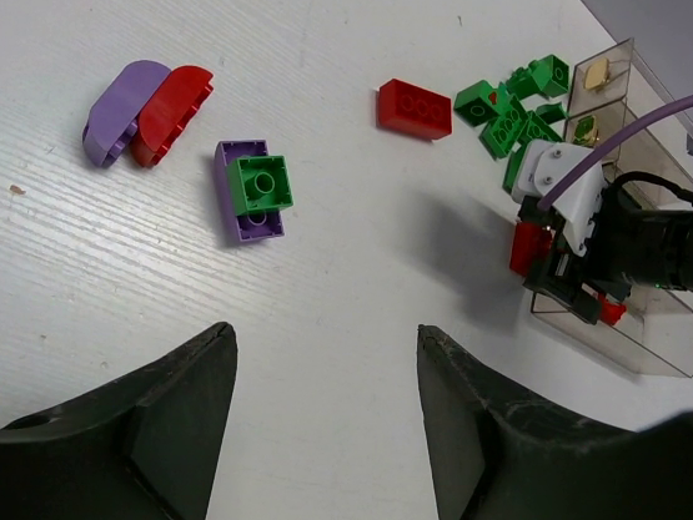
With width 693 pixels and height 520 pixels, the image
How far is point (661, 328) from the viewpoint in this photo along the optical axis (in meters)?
0.59

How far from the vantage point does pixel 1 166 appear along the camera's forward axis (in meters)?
0.26

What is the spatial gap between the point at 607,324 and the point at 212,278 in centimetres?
43.6

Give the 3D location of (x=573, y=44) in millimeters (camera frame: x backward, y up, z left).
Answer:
(-594, 258, -272)

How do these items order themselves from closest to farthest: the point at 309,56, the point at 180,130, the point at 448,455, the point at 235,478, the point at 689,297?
the point at 448,455 → the point at 180,130 → the point at 235,478 → the point at 309,56 → the point at 689,297

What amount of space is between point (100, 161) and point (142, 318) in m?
0.09

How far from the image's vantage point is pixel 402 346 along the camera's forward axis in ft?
1.29

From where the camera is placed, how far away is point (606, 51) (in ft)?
1.84

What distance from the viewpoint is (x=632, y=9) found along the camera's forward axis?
610 millimetres

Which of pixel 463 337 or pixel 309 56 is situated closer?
pixel 309 56

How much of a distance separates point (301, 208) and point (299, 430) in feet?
0.51

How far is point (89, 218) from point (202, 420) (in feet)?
0.68

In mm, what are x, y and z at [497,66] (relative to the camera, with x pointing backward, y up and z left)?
(-503, 196, -153)

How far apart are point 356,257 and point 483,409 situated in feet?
0.98

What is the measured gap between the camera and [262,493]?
0.31m

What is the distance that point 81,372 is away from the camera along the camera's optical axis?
0.869 feet

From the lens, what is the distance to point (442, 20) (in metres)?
0.47

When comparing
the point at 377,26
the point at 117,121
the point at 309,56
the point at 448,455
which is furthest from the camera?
the point at 377,26

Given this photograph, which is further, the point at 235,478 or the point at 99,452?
the point at 235,478

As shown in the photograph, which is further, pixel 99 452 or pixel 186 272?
pixel 186 272

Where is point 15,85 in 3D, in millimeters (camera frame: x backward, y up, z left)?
(-265, 94, 179)

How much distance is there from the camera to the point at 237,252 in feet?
1.06

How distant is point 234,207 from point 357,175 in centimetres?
12.3
